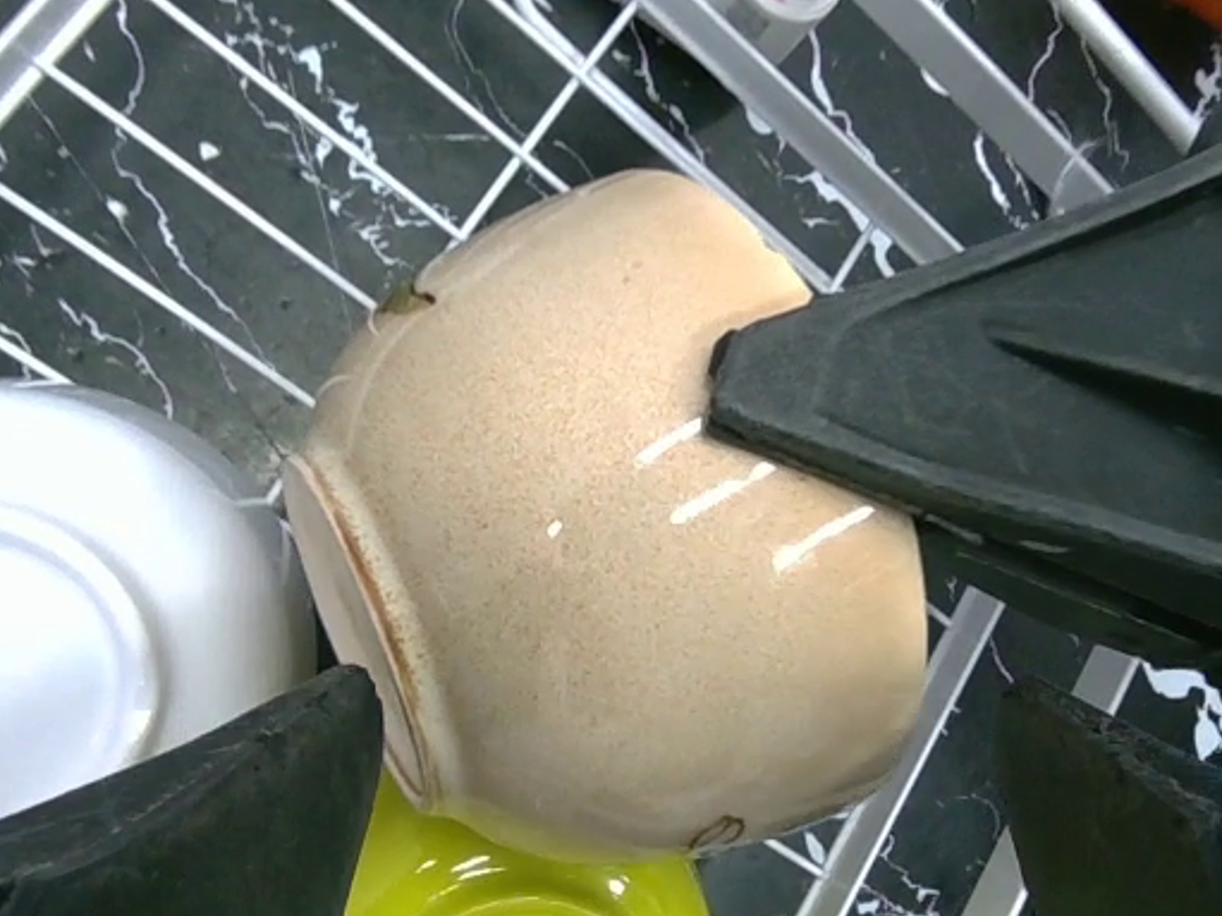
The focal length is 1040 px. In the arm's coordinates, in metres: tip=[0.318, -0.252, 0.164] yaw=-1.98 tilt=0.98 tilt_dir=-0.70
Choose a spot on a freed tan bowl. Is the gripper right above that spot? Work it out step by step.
Freed tan bowl: pixel (625, 606)
Going straight down, the gripper lands at: (684, 690)
Gap right in the picture ~ -0.016 m
Gap up in the picture ~ 0.012 m
Picture right, in the arm's axes = (cos(yaw), sin(yaw)) = (cos(-1.98), sin(-1.98)) = (-0.398, -0.917)
Picture up, in the arm's axes = (-sin(yaw), cos(yaw)) = (0.917, -0.398)
Move = gap right * picture right + gap up * picture up = -0.016 * (-0.398, -0.917) + 0.012 * (0.917, -0.398) = (0.017, 0.010) m
New position = tip + move = (0.318, -0.252) + (0.017, 0.010) = (0.335, -0.242) m
Length of the move = sqrt(0.017**2 + 0.010**2) = 0.01972 m
Lined up (within 0.02 m)? 0.01972 < 0.02, so yes
